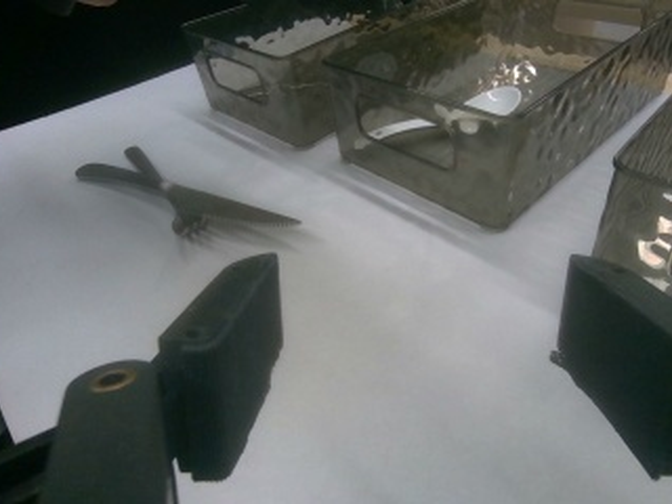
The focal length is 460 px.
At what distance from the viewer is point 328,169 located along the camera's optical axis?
13.90 inches

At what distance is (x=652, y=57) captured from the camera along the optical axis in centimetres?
31.8

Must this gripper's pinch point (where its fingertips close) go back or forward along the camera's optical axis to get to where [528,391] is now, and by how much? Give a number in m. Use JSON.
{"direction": "forward", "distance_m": 0.084}

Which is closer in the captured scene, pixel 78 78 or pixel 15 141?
pixel 15 141

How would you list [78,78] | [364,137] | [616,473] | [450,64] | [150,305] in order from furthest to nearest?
[78,78], [450,64], [364,137], [150,305], [616,473]

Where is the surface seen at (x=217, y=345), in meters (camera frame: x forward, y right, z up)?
(0.067, -0.017, -0.013)

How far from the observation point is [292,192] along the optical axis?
0.337 meters

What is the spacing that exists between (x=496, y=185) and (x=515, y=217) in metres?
0.035

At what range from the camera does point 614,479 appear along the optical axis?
163mm

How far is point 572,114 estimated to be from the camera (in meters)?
0.265

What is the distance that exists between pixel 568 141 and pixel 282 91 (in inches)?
8.18

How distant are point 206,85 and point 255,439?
0.352 meters

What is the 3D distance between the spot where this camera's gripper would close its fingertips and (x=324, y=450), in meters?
0.114

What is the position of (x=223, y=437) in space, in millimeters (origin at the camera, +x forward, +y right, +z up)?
(70, -17, -28)

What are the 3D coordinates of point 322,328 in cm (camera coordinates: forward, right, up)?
(24.0, -0.7, -4.0)

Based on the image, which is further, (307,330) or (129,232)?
(129,232)

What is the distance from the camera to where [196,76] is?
0.533 metres

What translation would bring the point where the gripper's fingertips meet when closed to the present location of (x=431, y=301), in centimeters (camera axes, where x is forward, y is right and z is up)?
(13.1, 3.2, -2.0)

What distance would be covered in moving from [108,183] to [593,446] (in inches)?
14.86

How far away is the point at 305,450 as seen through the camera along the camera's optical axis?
0.634 feet

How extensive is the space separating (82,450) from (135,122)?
46.5cm

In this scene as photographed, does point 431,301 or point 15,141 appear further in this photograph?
point 15,141

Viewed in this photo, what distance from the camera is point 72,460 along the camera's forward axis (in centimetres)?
5.2

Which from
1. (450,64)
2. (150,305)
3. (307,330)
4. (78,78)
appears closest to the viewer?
(307,330)

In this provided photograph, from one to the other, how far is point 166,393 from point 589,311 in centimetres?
7.7

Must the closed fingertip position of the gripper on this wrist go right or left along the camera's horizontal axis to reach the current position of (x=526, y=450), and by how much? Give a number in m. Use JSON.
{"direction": "right", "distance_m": 0.057}

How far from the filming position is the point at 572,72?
42.3 cm
